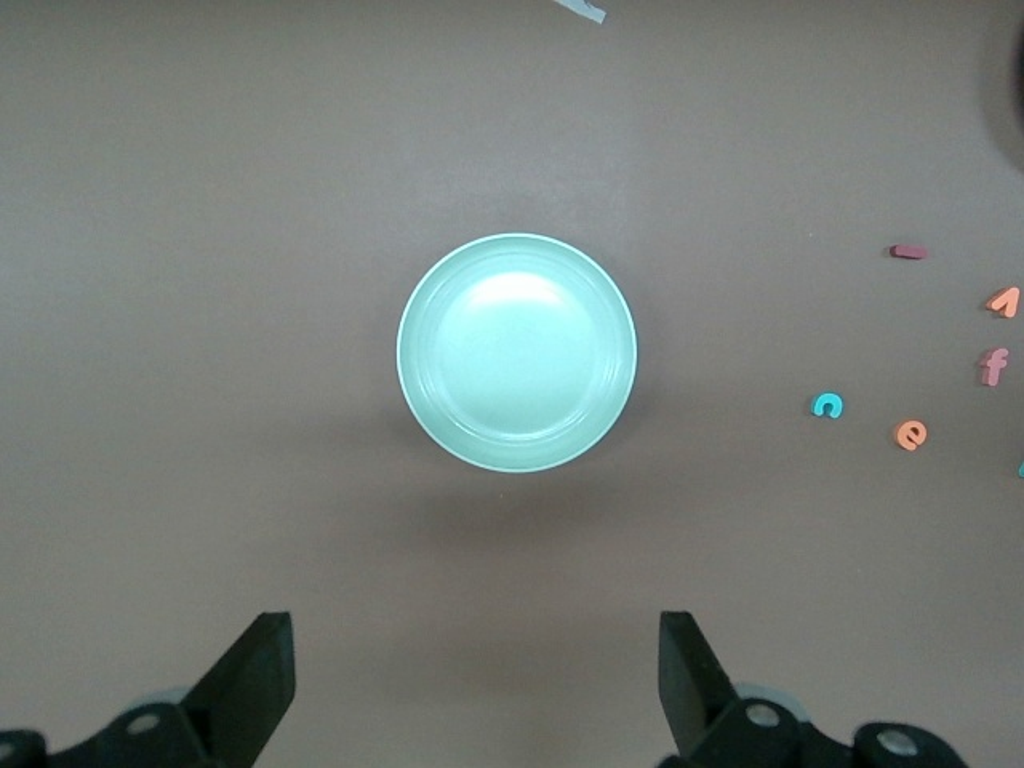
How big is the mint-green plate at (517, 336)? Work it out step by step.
Real size ≈ 19.6 cm
Edges: (397, 352), (636, 352)
Apparent size = 636 - 397 = 239 px
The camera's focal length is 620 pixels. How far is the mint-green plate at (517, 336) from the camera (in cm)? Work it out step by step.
Depth = focal length × real size / apparent size = 620 × 19.6 / 239 = 50.8 cm
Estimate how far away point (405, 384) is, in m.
0.511
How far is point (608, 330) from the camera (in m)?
0.519
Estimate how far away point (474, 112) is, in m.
0.504
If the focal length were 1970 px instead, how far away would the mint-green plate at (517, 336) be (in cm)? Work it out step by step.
Depth = focal length × real size / apparent size = 1970 × 19.6 / 239 = 161.6 cm
